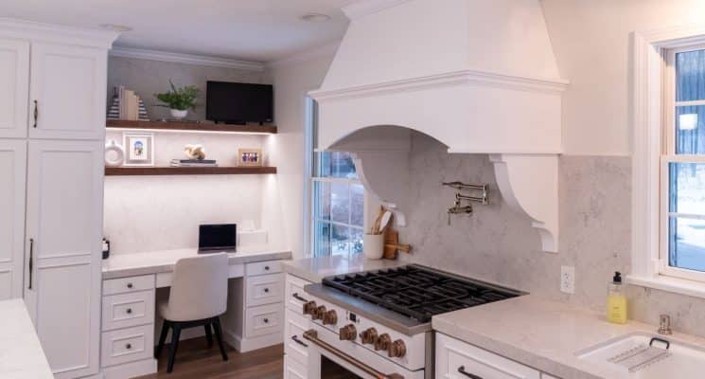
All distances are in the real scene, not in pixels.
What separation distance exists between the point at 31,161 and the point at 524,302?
3065 mm

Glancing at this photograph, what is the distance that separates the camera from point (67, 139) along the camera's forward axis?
11.3 feet

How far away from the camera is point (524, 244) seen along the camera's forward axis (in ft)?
7.96

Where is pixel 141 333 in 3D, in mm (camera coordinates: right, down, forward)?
(-1510, 1033, 3746)

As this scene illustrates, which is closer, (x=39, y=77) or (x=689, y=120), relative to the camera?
(x=689, y=120)

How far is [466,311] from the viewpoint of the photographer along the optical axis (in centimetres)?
210

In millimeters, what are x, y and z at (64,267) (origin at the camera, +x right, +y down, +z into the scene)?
(-1902, 516, 3461)

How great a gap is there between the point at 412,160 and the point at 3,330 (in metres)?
2.10

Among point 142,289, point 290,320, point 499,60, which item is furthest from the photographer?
point 142,289

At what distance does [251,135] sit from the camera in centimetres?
477

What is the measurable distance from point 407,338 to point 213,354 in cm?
264

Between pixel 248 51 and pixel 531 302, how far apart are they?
297 cm

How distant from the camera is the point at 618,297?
2.01 metres

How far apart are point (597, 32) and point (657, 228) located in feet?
2.70

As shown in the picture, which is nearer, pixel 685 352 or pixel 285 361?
pixel 685 352

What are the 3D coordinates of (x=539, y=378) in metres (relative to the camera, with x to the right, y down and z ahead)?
(0.59, 0.60, 1.66)

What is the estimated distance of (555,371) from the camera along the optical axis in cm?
160

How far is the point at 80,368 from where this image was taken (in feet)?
11.5

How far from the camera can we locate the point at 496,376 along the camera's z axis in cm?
180

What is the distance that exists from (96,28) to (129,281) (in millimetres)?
1719

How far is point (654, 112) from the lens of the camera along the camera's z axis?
1.99 meters

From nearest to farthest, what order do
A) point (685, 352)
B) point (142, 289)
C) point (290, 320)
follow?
point (685, 352), point (290, 320), point (142, 289)

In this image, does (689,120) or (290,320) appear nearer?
(689,120)
